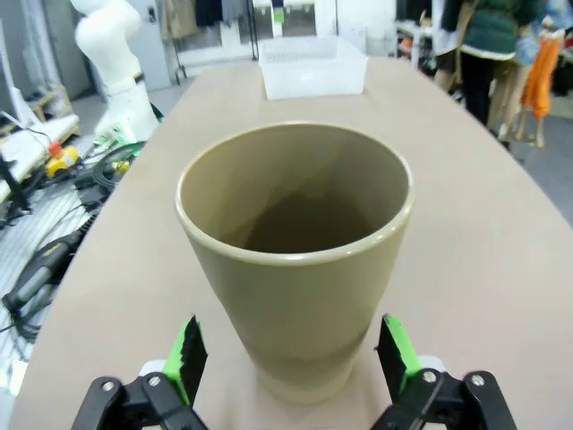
Does the gap between the lens and the cup seen at (x=295, y=270) exceed 10 cm? Answer: No
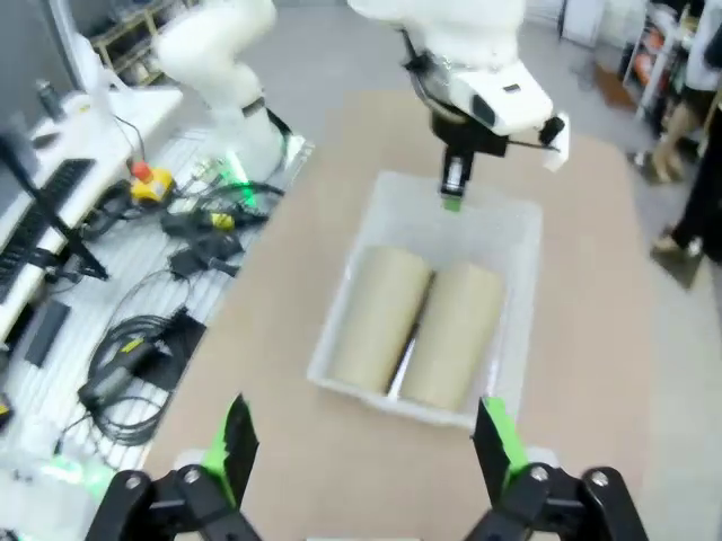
Does the gap between the lens and point (x=641, y=392) exceed 20 cm? Answer: Yes
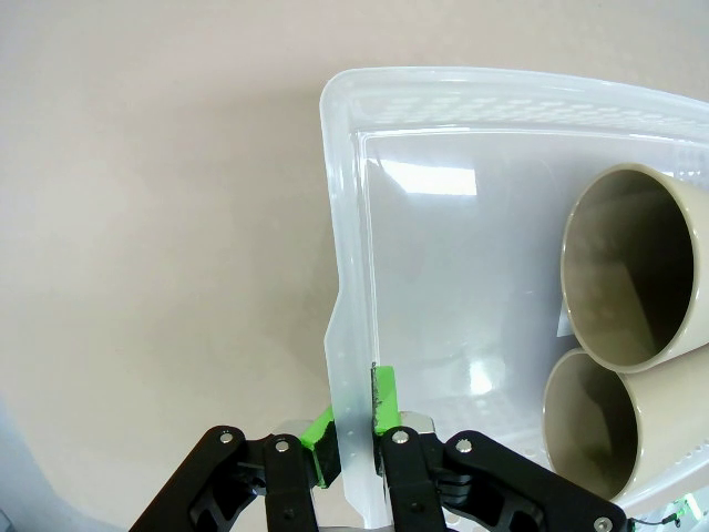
Does the gap between the lens and point (x=568, y=274) exceed 10 cm? Answer: Yes
